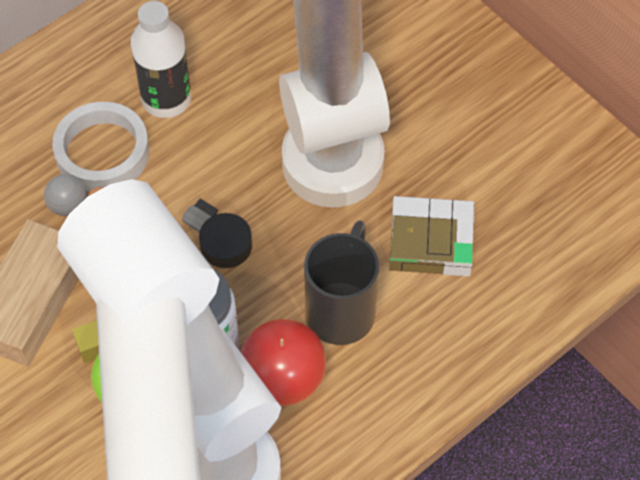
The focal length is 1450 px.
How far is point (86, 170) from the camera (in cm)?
148.6
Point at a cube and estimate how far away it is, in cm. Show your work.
Location: (87, 341)
Endpoints: (84, 325), (95, 358)
Size in pixels = √((95 - 84)² + (358 - 325)²) = 35 px
Physical size ≈ 3.4 cm
Depth = focal length · physical size / size in pixels = 1450 · 3.4 / 35 = 140.9 cm
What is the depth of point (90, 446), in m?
1.361
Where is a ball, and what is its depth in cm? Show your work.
Location: (64, 194)
Endpoints: (49, 207), (78, 180)
Size in pixels = √((78 - 49)² + (207 - 180)²) = 40 px
Physical size ≈ 4.0 cm
Depth = focal length · physical size / size in pixels = 1450 · 4.0 / 40 = 145.0 cm
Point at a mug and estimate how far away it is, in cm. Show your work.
Location: (341, 276)
Endpoints: (304, 282), (377, 282)
Size in pixels = 377 - 304 = 73 px
Physical size ≈ 6.8 cm
Depth = focal length · physical size / size in pixels = 1450 · 6.8 / 73 = 135.1 cm
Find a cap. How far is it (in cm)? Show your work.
Location: (225, 240)
Endpoints: (226, 213), (226, 268)
Size in pixels = 268 - 213 = 55 px
Physical size ≈ 5.7 cm
Depth = focal length · physical size / size in pixels = 1450 · 5.7 / 55 = 150.3 cm
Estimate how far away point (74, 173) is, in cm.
148.4
